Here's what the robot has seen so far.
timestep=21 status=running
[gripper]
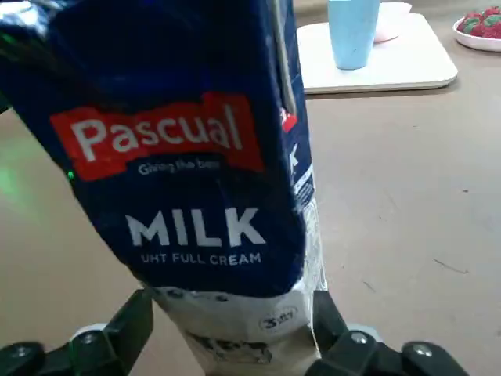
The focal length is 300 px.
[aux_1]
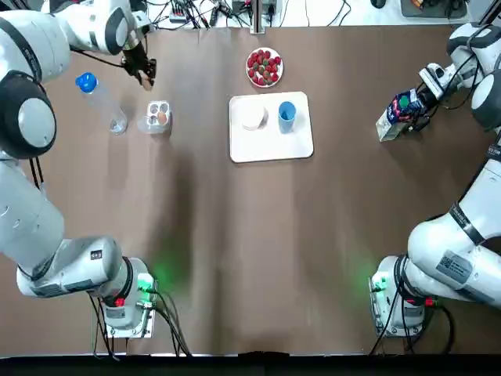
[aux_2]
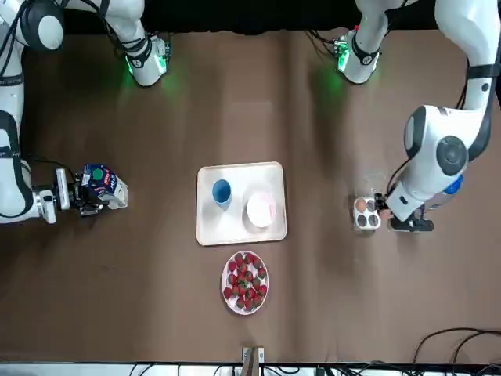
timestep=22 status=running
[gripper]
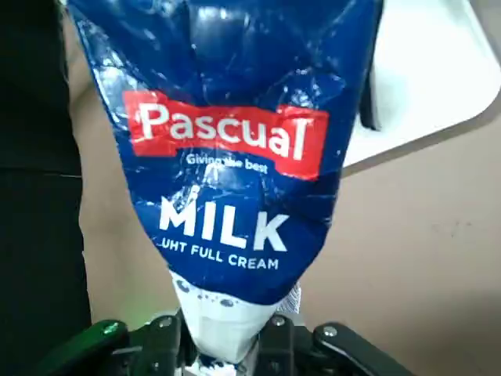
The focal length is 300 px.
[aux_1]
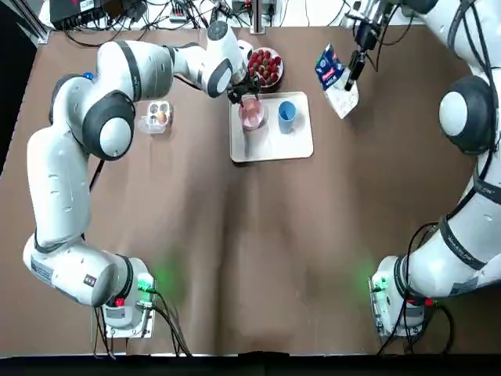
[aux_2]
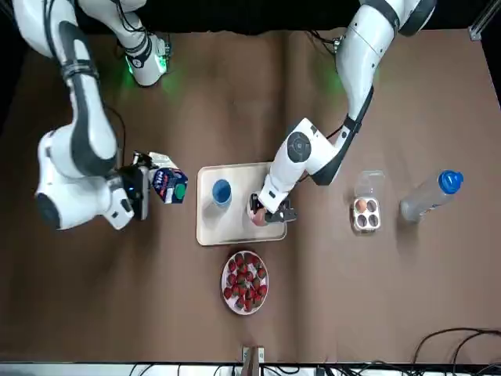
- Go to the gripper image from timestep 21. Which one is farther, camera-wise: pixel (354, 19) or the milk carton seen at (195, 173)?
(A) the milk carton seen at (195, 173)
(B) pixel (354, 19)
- (B)
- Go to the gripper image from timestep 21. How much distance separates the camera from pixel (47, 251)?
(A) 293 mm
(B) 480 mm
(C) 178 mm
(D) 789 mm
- (A)
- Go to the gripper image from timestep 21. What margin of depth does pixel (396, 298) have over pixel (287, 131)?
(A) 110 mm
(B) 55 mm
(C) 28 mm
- (A)
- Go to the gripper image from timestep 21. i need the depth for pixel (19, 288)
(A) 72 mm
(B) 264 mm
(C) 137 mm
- (B)
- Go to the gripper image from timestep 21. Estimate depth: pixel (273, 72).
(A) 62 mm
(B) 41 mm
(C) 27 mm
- (A)
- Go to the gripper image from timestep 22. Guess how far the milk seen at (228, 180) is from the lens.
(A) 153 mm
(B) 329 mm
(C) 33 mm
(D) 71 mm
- (D)
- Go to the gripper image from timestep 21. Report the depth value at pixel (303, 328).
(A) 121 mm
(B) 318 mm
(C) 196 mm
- (A)
